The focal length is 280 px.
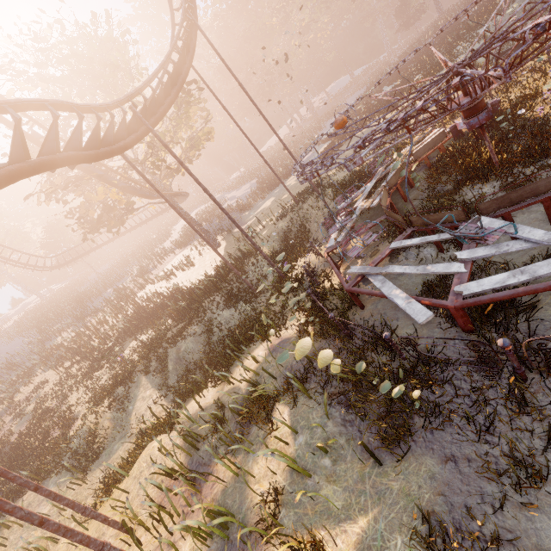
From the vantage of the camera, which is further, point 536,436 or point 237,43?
point 237,43

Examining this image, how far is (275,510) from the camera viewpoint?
5.52 m

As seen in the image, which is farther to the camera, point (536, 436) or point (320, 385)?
point (320, 385)

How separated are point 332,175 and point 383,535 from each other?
751 inches

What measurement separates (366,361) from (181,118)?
23718mm

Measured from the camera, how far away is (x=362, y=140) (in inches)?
201

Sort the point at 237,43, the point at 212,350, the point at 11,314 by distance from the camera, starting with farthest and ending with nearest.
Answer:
the point at 11,314, the point at 237,43, the point at 212,350

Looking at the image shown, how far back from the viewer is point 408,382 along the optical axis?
574 cm

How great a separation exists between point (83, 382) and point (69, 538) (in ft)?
54.3

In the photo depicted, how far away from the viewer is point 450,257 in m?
7.45

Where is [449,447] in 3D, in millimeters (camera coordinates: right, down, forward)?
(2853, 2810, 4508)

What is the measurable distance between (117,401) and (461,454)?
15256mm

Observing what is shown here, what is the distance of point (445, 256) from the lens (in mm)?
7918

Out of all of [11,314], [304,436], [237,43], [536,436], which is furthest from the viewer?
[11,314]

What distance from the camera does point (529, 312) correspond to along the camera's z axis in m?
5.29

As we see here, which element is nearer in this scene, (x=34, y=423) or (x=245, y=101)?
(x=34, y=423)

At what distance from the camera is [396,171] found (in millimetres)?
11164

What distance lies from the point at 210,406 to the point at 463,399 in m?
8.44

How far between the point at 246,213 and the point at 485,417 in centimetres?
3033

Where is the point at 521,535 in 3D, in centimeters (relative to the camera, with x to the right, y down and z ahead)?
(301, 318, 338)

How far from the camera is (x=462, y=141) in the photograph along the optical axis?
11172mm

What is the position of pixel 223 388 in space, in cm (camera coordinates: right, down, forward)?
(-207, 449, 1093)

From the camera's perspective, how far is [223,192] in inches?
2068
